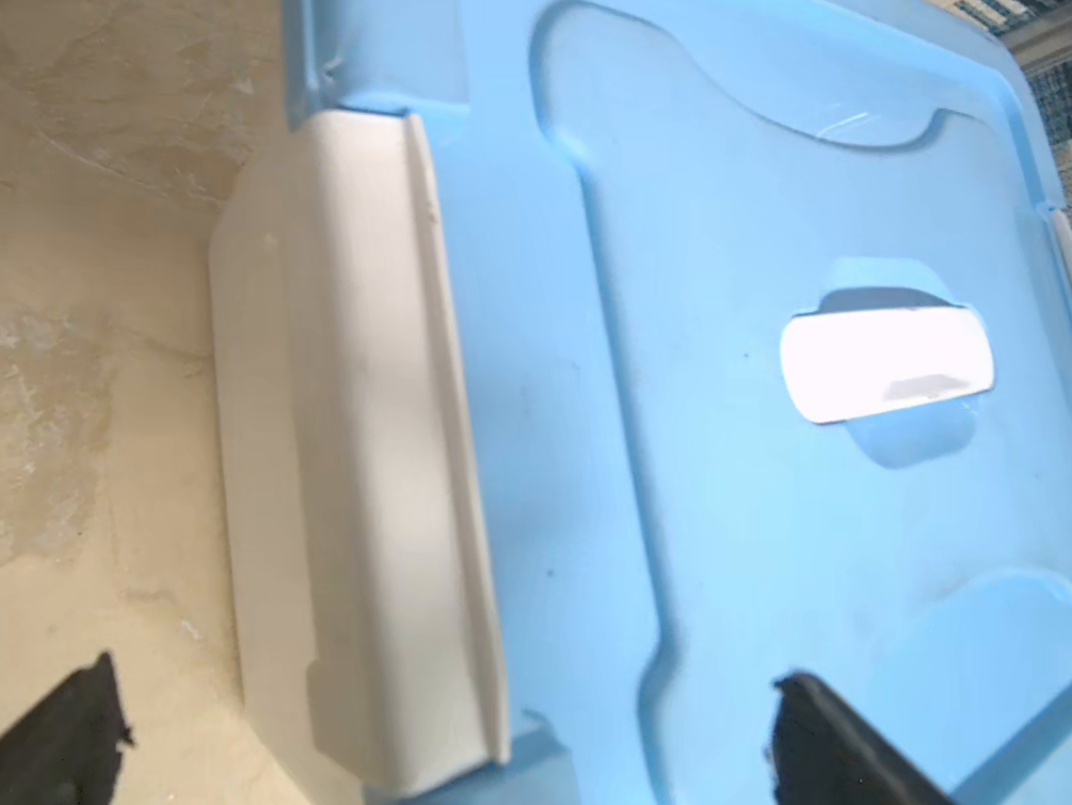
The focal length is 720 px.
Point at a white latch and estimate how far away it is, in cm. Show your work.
Pixel: (362, 441)
Edge pixels: (295, 459), (472, 445)
Apparent span = √((472 − 295)² + (459 − 445)²) = 178 px
Real span ≈ 2.7 cm
Distance from the camera = focal length × real span ÷ apparent span = 720 × 2.7 ÷ 178 = 10.9 cm
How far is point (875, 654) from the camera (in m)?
0.161
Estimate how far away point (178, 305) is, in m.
0.274
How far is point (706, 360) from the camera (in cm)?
14.9
